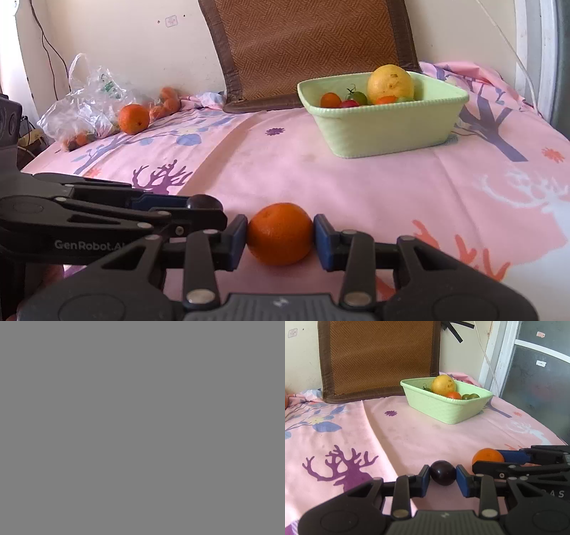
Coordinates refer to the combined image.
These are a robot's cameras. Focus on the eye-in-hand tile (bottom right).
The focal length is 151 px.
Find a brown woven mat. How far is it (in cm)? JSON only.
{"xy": [378, 345], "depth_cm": 35.4}
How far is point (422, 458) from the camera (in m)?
0.193
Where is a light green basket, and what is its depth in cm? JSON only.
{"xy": [441, 407], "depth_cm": 26.3}
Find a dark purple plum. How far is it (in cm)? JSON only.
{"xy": [443, 472], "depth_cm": 14.4}
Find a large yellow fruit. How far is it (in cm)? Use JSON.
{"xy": [443, 384], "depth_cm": 36.4}
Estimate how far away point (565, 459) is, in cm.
12.6
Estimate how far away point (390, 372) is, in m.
0.424
